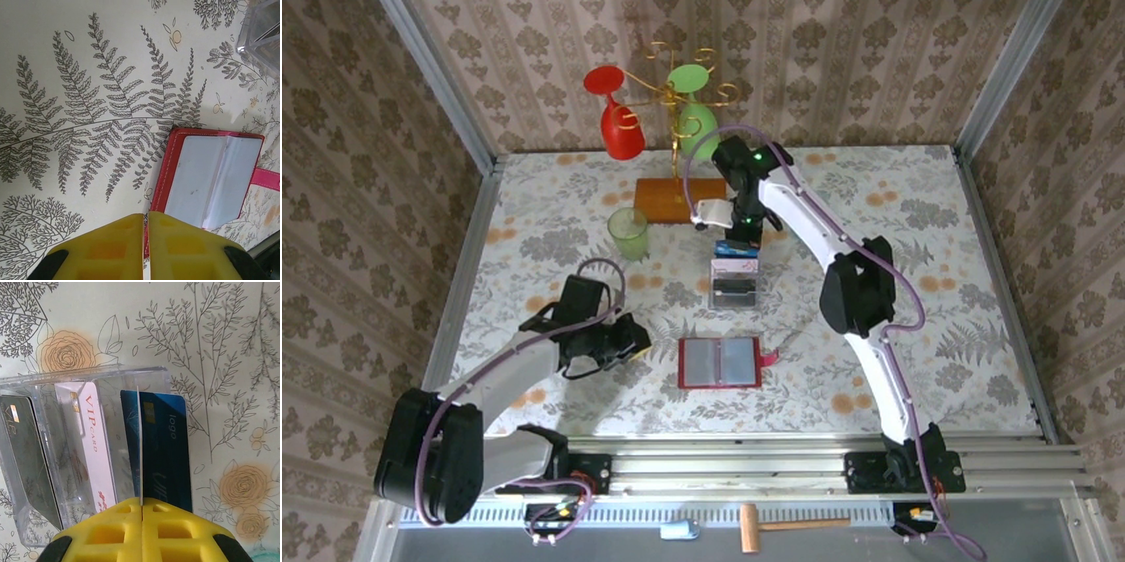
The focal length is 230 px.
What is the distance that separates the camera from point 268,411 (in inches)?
6.93

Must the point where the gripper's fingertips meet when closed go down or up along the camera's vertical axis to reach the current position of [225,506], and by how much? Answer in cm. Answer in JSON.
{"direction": "down", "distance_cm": 3.8}

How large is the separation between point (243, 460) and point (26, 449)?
6.39 inches

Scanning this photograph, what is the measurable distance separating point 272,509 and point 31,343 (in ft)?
0.779

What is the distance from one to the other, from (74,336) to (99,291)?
0.034 meters

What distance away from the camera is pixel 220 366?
165 millimetres

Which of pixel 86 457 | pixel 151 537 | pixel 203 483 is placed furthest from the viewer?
pixel 203 483

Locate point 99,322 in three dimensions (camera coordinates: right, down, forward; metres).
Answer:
(-0.027, -0.067, 0.154)

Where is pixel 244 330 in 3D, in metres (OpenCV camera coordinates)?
(0.074, -0.064, 0.159)

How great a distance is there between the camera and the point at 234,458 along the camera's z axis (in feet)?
0.608

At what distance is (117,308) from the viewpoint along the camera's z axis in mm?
152

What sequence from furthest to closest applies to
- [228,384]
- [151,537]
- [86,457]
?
[228,384] > [86,457] > [151,537]

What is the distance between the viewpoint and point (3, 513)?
18.9 cm

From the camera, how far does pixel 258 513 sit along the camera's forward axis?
0.658ft

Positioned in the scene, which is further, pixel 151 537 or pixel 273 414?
pixel 273 414

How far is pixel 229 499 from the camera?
19.5cm

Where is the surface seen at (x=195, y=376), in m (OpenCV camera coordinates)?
(0.041, -0.033, 0.166)

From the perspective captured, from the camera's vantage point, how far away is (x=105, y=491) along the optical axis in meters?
0.125

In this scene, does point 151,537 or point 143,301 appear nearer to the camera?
point 151,537

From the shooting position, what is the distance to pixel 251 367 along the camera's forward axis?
166 millimetres

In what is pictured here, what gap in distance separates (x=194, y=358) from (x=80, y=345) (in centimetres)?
8.1

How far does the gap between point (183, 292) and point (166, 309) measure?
1.5 centimetres

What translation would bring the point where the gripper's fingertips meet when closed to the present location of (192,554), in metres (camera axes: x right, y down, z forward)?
(0.013, -0.001, -0.035)

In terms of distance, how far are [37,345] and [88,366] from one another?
0.123ft

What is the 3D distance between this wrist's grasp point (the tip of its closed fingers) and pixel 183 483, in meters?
0.022

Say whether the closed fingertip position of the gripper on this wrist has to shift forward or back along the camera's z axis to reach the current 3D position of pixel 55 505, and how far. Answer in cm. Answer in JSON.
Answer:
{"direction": "forward", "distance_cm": 4.3}

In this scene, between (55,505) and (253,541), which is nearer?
(55,505)
